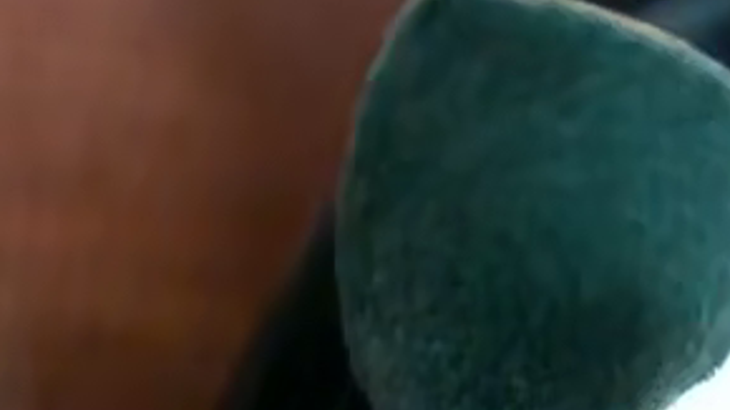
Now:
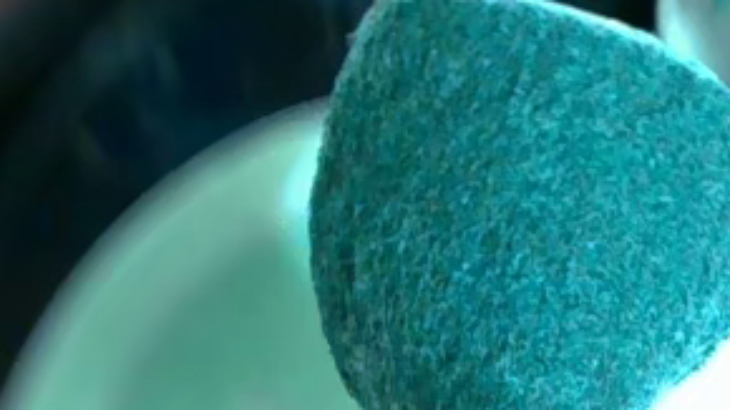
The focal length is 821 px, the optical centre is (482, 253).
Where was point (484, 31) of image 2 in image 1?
moved
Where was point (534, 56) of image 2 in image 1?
moved
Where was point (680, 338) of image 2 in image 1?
moved
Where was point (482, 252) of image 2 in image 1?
moved
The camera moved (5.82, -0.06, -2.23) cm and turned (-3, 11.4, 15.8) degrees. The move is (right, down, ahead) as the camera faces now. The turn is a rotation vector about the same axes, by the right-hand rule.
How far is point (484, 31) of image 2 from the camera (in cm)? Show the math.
Match in image 1: it moved, so can't triangulate
Estimated depth: about 8.3 cm
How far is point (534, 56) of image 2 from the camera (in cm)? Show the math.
Match in image 1: it moved, so can't triangulate
Estimated depth: about 8.3 cm
